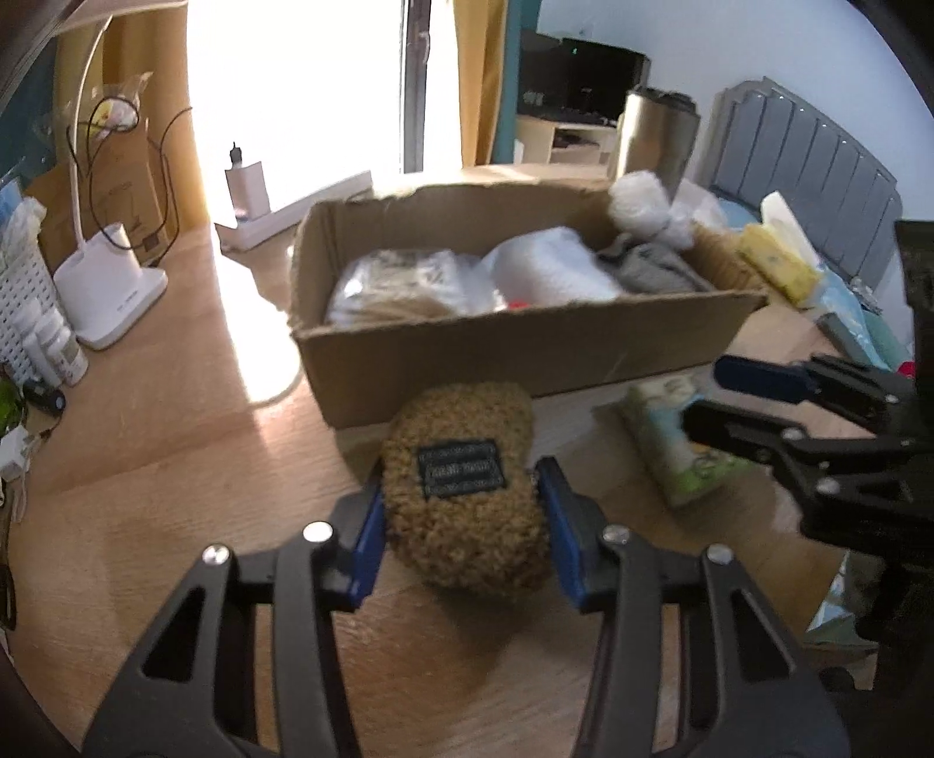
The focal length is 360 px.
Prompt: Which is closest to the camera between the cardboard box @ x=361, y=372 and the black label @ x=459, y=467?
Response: I'd say the black label.

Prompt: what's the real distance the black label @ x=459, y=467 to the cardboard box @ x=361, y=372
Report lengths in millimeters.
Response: My estimate is 53 mm.

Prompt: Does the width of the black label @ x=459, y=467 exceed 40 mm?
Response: Nope.

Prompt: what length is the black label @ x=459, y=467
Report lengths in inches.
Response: 0.9 in, roughly.

